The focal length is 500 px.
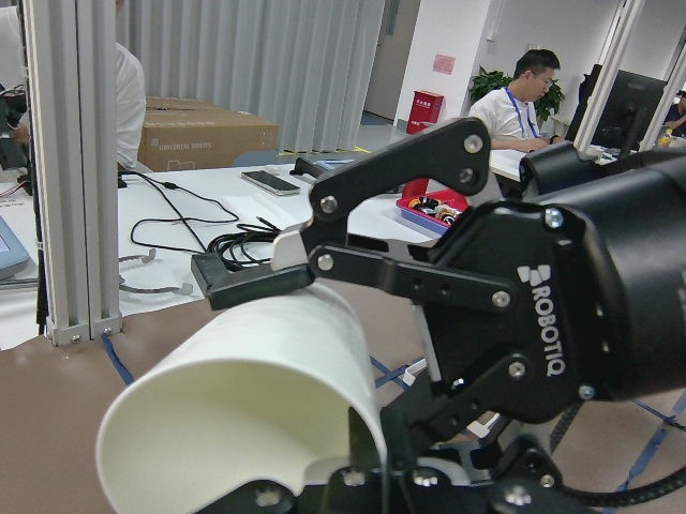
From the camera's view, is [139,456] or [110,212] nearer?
[139,456]

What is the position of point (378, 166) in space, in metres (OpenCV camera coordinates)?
(0.010, -0.029, 0.155)

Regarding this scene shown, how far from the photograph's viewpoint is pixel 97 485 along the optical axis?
0.380 m

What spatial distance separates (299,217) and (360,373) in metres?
1.020

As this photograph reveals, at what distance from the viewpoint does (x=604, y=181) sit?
162mm

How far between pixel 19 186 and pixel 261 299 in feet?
3.579

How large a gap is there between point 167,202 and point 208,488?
3.327ft

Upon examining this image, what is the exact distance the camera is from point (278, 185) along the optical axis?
4.282 feet

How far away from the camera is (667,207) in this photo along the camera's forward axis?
14.5 centimetres

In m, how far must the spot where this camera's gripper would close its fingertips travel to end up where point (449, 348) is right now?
0.036

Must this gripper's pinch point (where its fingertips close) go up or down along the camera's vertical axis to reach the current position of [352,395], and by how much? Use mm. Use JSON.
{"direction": "up", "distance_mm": 22}

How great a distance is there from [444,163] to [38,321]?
50.7 centimetres

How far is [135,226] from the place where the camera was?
3.165 feet

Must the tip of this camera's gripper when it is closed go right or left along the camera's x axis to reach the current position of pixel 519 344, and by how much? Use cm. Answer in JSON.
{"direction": "right", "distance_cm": 4.5}

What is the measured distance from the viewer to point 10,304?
0.676 m

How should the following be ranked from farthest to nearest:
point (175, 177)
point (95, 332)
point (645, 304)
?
point (175, 177) > point (95, 332) > point (645, 304)

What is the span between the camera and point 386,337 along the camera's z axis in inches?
25.14

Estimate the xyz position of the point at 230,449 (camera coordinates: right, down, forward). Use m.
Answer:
(-0.040, 0.067, 0.174)

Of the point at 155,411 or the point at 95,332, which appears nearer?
the point at 155,411

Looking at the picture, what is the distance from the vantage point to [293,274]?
168 millimetres

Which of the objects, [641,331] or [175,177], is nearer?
[641,331]

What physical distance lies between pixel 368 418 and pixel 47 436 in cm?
39.2

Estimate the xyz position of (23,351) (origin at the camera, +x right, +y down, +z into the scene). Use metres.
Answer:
(-0.317, 0.091, 0.486)

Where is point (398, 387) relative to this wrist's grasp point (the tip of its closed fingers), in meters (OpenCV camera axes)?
(0.046, 0.085, 0.394)

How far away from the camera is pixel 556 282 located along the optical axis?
0.160 m

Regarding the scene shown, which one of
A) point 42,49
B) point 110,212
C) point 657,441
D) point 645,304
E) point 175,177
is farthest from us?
point 175,177

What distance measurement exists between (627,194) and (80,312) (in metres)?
0.497
